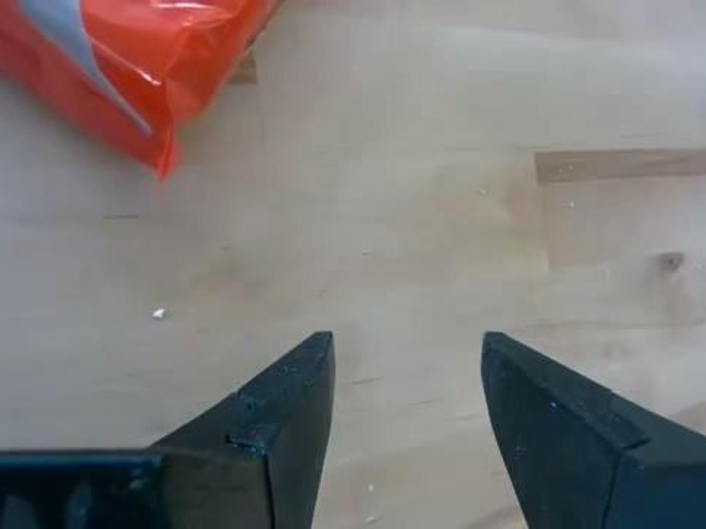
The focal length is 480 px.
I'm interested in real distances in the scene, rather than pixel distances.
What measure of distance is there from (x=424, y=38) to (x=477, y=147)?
4.0 cm

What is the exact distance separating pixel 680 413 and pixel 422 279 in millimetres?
132

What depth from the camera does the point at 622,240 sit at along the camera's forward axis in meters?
0.184

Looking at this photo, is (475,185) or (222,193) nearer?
(222,193)

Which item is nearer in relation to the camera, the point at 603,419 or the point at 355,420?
the point at 603,419

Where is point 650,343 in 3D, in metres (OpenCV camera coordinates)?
(0.119, 0.032, 0.186)

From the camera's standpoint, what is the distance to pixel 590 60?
184 mm

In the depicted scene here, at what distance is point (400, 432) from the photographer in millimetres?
143

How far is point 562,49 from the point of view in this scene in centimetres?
17.9

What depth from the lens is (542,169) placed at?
0.560 ft

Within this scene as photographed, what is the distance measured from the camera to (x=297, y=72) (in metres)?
0.139

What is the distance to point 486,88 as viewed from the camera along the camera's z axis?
16.4cm

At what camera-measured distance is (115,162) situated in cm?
11.9

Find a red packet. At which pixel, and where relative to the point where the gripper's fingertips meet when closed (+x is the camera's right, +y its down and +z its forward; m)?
(112,53), offset (-0.059, -0.060, -0.017)

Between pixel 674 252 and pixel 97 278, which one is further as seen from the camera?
pixel 674 252

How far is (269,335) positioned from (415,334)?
4.5 cm

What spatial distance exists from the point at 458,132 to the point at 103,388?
0.128m

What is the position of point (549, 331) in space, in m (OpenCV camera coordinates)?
(0.070, 0.024, 0.167)
